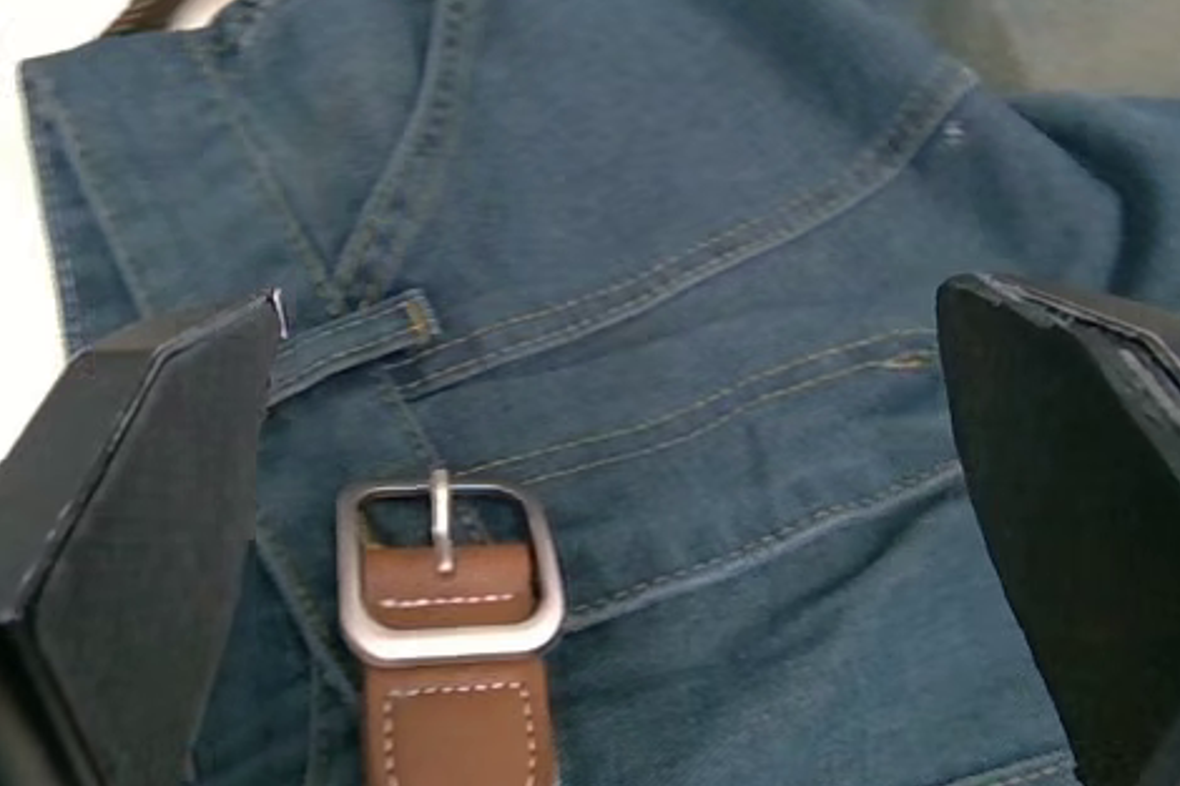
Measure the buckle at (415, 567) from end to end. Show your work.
Real size: about 3.5 cm
Edge pixels: (339, 572), (555, 559)
Size in pixels = sqrt((555 - 339)^2 + (572 - 559)^2) = 216 px
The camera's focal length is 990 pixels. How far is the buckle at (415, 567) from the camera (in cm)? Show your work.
Distance = focal length * real size / size in pixels = 990 * 3.5 / 216 = 16.0 cm
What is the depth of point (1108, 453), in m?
0.071
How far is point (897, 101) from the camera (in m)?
0.234
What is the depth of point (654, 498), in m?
0.189
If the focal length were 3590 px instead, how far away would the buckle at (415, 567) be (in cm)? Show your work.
Distance = focal length * real size / size in pixels = 3590 * 3.5 / 216 = 58.2 cm
